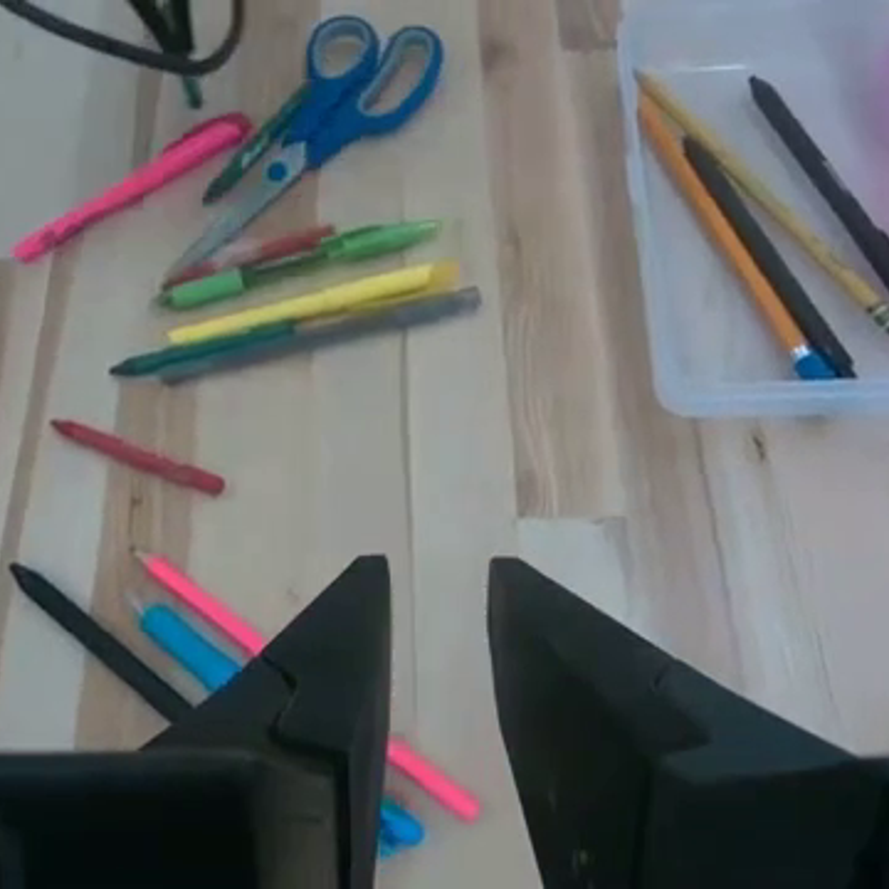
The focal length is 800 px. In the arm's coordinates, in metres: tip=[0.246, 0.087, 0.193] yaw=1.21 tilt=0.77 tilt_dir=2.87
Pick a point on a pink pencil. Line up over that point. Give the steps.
Pink pencil: pixel (413, 764)
Where the gripper would land: (437, 718)
Offset right in the image ≈ -0.010 m
Offset up in the image ≈ -0.017 m
Image right, in the arm's axes = (cos(yaw), sin(yaw)) = (cos(1.21), sin(1.21)) = (0.353, 0.936)
Image up, in the arm's axes = (-sin(yaw), cos(yaw)) = (-0.936, 0.353)
Move = offset right * image right + offset up * image up = -0.010 * (0.353, 0.936) + (-0.017) * (-0.936, 0.353) = (0.012, -0.015) m
Goal = tip + move = (0.246, 0.087) + (0.012, -0.015) = (0.258, 0.072) m
Length of the move = sqrt(0.012^2 + (-0.015)^2) = 0.019 m
Lined up before moving (within 0.02 m)? 0.019 < 0.02, so yes
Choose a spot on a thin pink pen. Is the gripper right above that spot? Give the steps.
Thin pink pen: pixel (221, 134)
Where the gripper would land: (437, 718)
Offset right in the image ≈ -0.103 m
Offset up in the image ≈ 0.287 m
Image right, in the arm's axes = (cos(yaw), sin(yaw)) = (cos(1.21), sin(1.21)) = (0.353, 0.936)
Image up, in the arm's axes = (-sin(yaw), cos(yaw)) = (-0.936, 0.353)
Move = offset right * image right + offset up * image up = -0.103 * (0.353, 0.936) + 0.287 * (-0.936, 0.353) = (-0.305, 0.005) m
Goal = tip + move = (0.246, 0.087) + (-0.305, 0.005) = (-0.059, 0.092) m
Length of the move = sqrt((-0.305)^2 + 0.005^2) = 0.305 m
Lined up (within 0.02 m)? 0.305 >= 0.02, so no
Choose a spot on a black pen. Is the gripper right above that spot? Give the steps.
Black pen: pixel (885, 258)
Where the gripper would land: (437, 718)
Offset right in the image ≈ 0.199 m
Offset up in the image ≈ 0.187 m
Image right, in the arm's axes = (cos(yaw), sin(yaw)) = (cos(1.21), sin(1.21)) = (0.353, 0.936)
Image up, in the arm's axes = (-sin(yaw), cos(yaw)) = (-0.936, 0.353)
Move = offset right * image right + offset up * image up = 0.199 * (0.353, 0.936) + 0.187 * (-0.936, 0.353) = (-0.105, 0.252) m
Goal = tip + move = (0.246, 0.087) + (-0.105, 0.252) = (0.141, 0.339) m
Length of the move = sqrt((-0.105)^2 + 0.252^2) = 0.273 m
Lined up (within 0.02 m)? 0.273 >= 0.02, so no
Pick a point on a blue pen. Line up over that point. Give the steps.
Blue pen: pixel (166, 628)
Where the gripper would land: (437, 718)
Offset right in the image ≈ -0.107 m
Offset up in the image ≈ 0.033 m
Image right, in the arm's axes = (cos(yaw), sin(yaw)) = (cos(1.21), sin(1.21)) = (0.353, 0.936)
Image up, in the arm's axes = (-sin(yaw), cos(yaw)) = (-0.936, 0.353)
Move = offset right * image right + offset up * image up = -0.107 * (0.353, 0.936) + 0.033 * (-0.936, 0.353) = (-0.069, -0.089) m
Goal = tip + move = (0.246, 0.087) + (-0.069, -0.089) = (0.177, -0.002) m
Length of the move = sqrt((-0.069)^2 + (-0.089)^2) = 0.113 m
Lined up before moving (within 0.02 m)? 0.113 >= 0.02, so no
